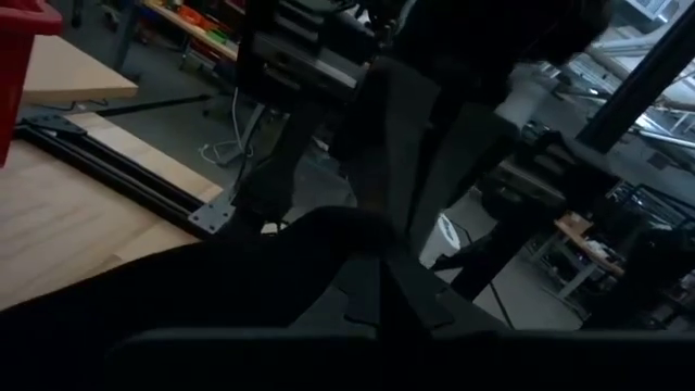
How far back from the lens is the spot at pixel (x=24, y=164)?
50.2 centimeters
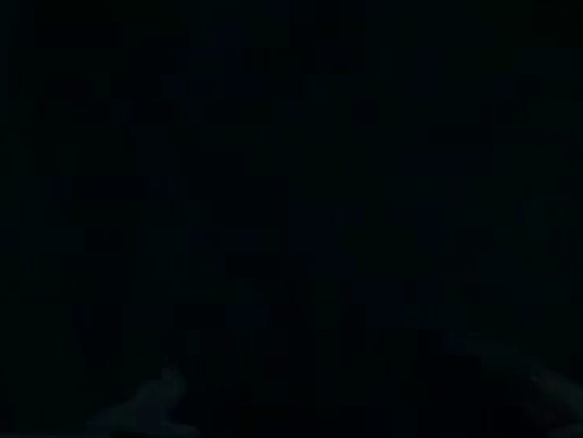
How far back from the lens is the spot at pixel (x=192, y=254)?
18.7 centimeters
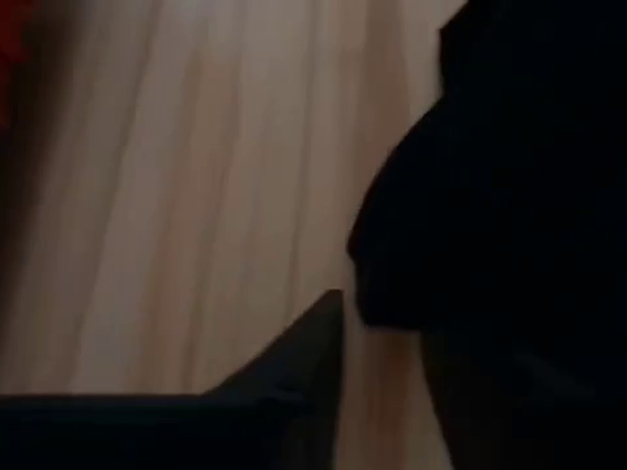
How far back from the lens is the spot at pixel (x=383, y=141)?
18.9 centimeters
